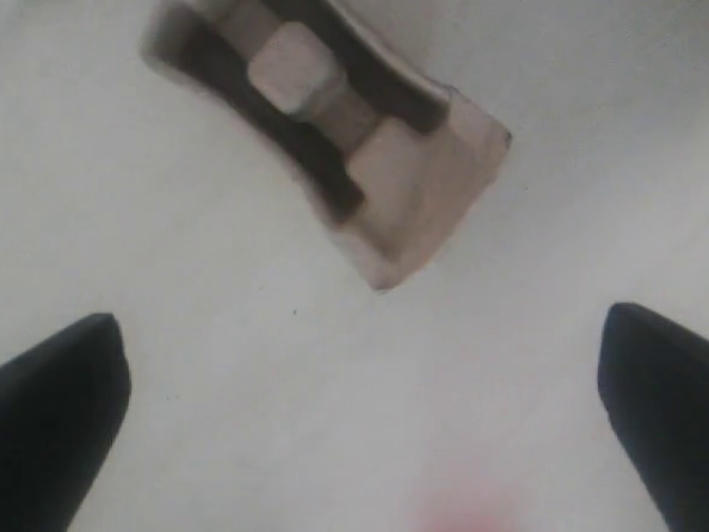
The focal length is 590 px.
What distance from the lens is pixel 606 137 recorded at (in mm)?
237

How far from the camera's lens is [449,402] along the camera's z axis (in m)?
0.258

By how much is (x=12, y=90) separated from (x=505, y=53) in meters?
0.202

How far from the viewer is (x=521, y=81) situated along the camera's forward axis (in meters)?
0.235

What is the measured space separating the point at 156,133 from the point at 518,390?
0.188 meters

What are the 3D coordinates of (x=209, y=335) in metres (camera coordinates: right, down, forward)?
(-0.063, 0.030, 0.257)

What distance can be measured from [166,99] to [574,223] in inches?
6.95

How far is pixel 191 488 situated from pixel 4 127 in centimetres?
17.4

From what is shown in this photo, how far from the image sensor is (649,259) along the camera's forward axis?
0.244 metres

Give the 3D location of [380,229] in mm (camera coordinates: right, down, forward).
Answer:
(9, -13, 209)

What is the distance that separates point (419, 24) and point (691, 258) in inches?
5.80

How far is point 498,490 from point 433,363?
0.210 ft

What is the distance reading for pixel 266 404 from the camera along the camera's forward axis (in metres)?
0.261

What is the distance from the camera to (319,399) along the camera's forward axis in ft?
0.853

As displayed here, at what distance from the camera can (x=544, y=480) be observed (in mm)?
262

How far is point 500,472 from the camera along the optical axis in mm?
262

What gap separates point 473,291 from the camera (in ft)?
0.819

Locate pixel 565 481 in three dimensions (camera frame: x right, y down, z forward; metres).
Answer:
(0.092, 0.094, 0.261)
